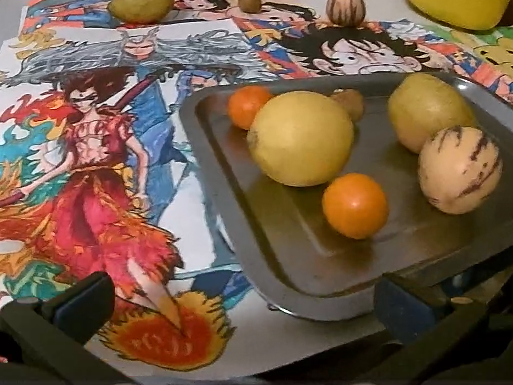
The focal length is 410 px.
Q: Which is longer in reality, the orange fruit @ column 354, row 201 or the round yellow fruit @ column 299, row 137?
1. the round yellow fruit 2. the orange fruit
A: 1
Q: Which vertical direction in the image is the yellow bowl @ column 464, row 0 from the round yellow fruit @ column 299, row 137? Pick up or down.
1. down 2. up
A: 2
Q: To put the metal tray @ column 315, row 273 where the yellow bowl @ column 464, row 0 is, should it go right or left in the photo?
1. left 2. right
A: 2
Q: For the yellow bowl @ column 464, row 0 to end up at the orange fruit @ column 354, row 201, does it shift right or left?
1. right 2. left
A: 2
Q: From the camera's point of view, does the yellow bowl @ column 464, row 0 need to move closer or farther to get to the metal tray @ column 315, row 273?
1. closer 2. farther
A: 1
Q: What depth direction, closer to the camera or farther from it, takes the orange fruit @ column 354, row 201 to the yellow bowl @ column 464, row 0?
1. closer 2. farther
A: 2
Q: To bring the round yellow fruit @ column 299, row 137 to the yellow bowl @ column 464, row 0, should the robot move it toward the left or the right side of the image?
1. right 2. left
A: 1
